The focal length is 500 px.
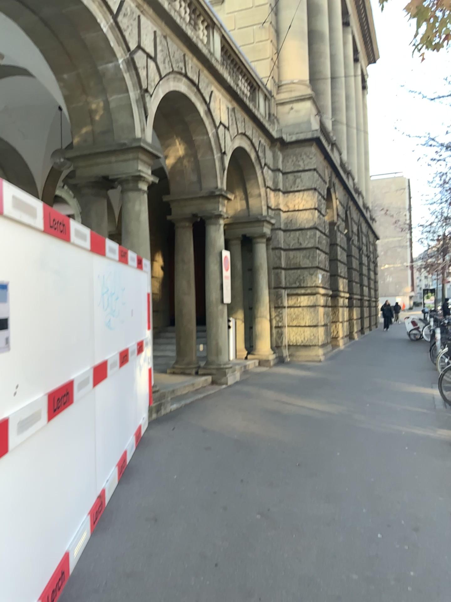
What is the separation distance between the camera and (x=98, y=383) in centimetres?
378

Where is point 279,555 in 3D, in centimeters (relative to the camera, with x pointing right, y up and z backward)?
(34, -160, -309)

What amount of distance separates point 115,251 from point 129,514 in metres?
2.29

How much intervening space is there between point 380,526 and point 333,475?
0.96 metres

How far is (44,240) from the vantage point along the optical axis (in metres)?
2.57

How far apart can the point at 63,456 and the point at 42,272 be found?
1097mm

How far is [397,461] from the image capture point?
4738mm

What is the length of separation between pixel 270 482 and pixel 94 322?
6.64ft

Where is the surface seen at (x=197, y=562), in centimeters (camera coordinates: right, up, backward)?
(-16, -160, -301)

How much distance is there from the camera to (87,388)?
3.44 meters

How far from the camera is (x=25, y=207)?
89.1 inches

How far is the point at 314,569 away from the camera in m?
2.94

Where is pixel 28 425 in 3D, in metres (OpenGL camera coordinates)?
(-0.91, -0.61, -2.33)

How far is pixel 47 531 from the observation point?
8.43ft

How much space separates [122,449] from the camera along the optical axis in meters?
4.74

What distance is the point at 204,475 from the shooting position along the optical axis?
14.5 ft
